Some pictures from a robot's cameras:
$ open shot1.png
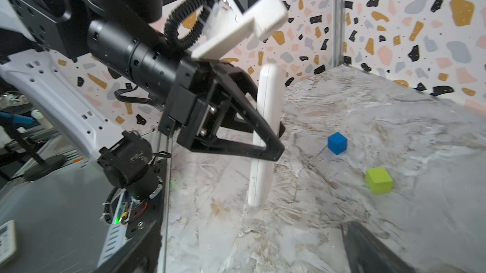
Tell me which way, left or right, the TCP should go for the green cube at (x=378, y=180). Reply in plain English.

In the photo, the green cube at (x=378, y=180) is found to the right of the gripper.

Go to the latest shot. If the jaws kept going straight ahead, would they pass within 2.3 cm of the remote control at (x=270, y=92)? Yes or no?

no

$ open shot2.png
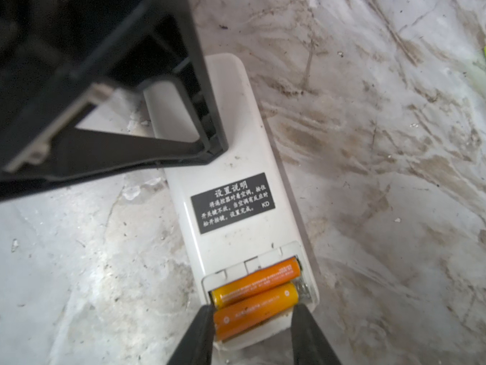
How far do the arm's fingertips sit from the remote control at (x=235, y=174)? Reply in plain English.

From the fingertips, the distance to the remote control at (x=235, y=174) comes to 5.7 cm.

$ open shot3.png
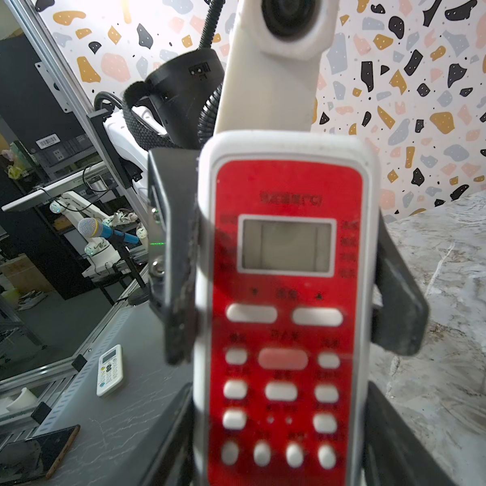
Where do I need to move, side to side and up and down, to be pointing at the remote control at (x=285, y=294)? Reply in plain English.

Lining up the fingers on the remote control at (x=285, y=294) means moving them 0.3 cm to the right and 4.1 cm up.

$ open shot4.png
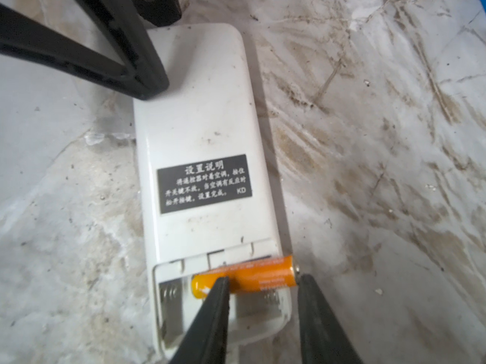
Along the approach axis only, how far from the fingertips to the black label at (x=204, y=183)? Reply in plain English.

In the gripper's forward direction, the gap from the tips to the black label at (x=204, y=183) measures 2.5 cm.

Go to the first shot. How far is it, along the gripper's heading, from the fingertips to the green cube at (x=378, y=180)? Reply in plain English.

Along the tool axis, the green cube at (x=378, y=180) sits beyond the tool tip by 18.4 cm.

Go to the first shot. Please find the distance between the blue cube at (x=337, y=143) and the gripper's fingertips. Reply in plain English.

Measured from the fingertips, the blue cube at (x=337, y=143) is 36.6 cm away.

